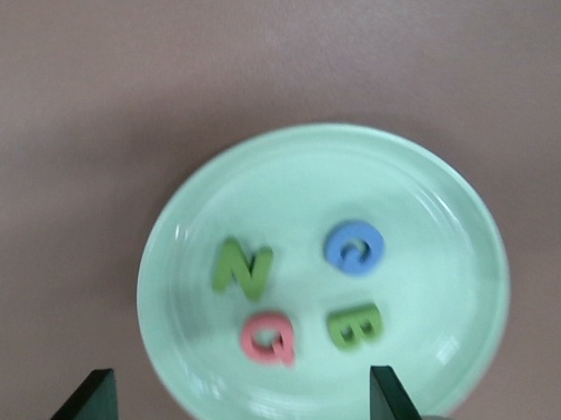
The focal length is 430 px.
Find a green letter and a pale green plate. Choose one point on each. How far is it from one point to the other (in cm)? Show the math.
Green letter: pixel (250, 276), depth ≈ 24.4 cm
Pale green plate: pixel (274, 192), depth ≈ 23.4 cm
Gap across the image ≈ 4.9 cm
Depth gap = 24.4 - 23.4 = 1.0 cm
Total distance = √(gap across the image² + depth gap²) = √(4.9² + 1.0²) = 5.0 cm
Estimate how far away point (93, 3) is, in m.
0.209
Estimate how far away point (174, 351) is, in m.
0.246
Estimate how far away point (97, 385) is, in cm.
13.3
